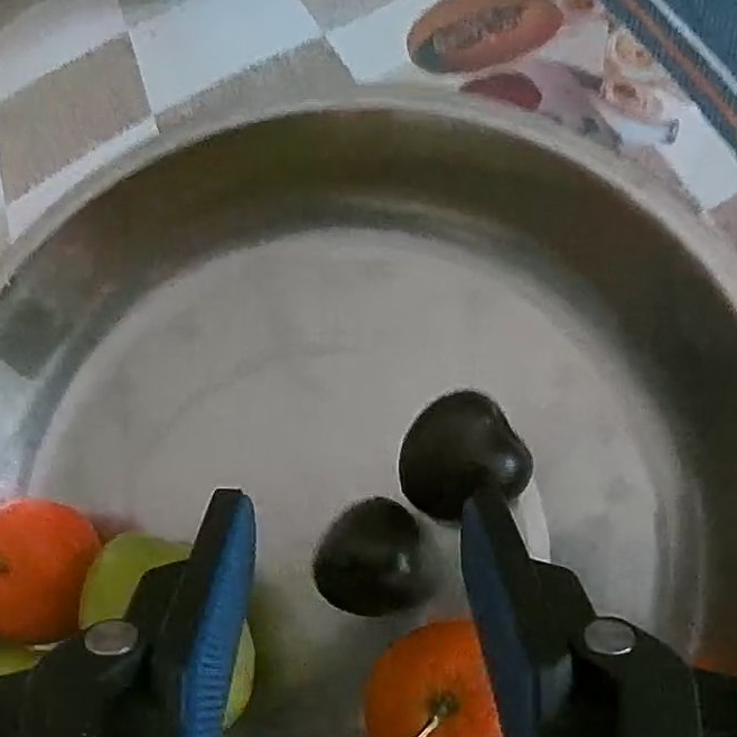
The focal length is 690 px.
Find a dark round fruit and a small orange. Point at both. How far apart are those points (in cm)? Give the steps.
Dark round fruit: at (370, 558), depth: about 13.5 cm
Small orange: at (440, 703), depth: about 11.7 cm
Offset in the image plane: about 2.8 cm
Depth offset = 13.5 - 11.7 = 1.8 cm
Total distance = sqrt(offset in the image plane^2 + depth offset^2) = sqrt(2.8^2 + 1.8^2) = 3.3 cm
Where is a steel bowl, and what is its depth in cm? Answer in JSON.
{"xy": [244, 236], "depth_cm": 18.9}
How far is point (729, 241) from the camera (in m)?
0.161
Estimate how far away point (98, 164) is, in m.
0.222
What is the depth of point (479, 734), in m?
0.113
